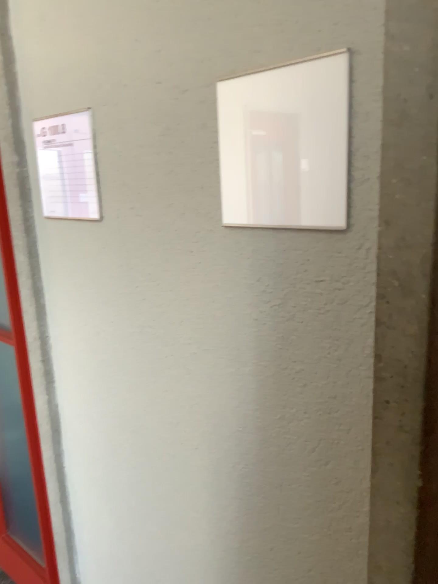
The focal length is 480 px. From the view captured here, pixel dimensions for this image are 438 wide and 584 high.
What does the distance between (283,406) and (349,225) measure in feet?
0.99

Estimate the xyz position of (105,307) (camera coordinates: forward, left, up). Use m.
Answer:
(1.03, 0.24, -0.05)

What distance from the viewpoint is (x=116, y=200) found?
94 cm

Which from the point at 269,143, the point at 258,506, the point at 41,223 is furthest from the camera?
the point at 41,223

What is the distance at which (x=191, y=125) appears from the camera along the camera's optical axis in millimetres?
768

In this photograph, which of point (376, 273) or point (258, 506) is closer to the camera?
point (376, 273)

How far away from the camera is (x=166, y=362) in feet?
3.04

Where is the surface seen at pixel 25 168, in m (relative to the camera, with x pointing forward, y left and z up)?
(1.10, 0.44, 0.27)

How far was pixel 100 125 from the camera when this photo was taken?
93cm

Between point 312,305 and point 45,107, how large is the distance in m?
0.75

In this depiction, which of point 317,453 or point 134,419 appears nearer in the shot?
point 317,453

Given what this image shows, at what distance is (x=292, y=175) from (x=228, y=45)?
215 mm

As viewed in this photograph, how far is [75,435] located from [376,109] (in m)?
1.06

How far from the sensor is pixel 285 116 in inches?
25.5

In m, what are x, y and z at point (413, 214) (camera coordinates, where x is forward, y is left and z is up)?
(0.52, -0.21, 0.08)

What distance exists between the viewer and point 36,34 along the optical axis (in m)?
1.01

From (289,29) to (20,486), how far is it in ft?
6.23

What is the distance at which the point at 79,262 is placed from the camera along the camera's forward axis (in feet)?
3.50

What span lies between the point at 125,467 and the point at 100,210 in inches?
23.0

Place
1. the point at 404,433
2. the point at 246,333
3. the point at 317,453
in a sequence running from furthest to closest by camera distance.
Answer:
the point at 246,333, the point at 317,453, the point at 404,433

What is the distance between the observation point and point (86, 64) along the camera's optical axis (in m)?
0.92

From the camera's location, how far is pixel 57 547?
1433mm

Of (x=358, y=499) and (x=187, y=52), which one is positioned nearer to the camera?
(x=358, y=499)
